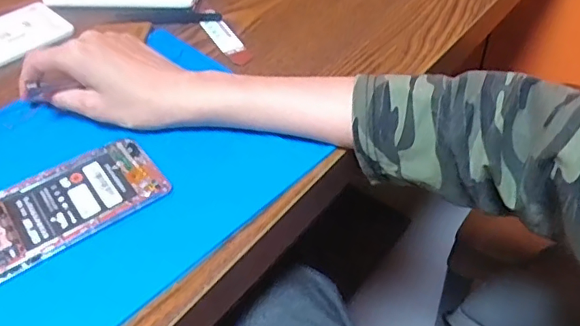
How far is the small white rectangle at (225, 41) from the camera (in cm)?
48.9
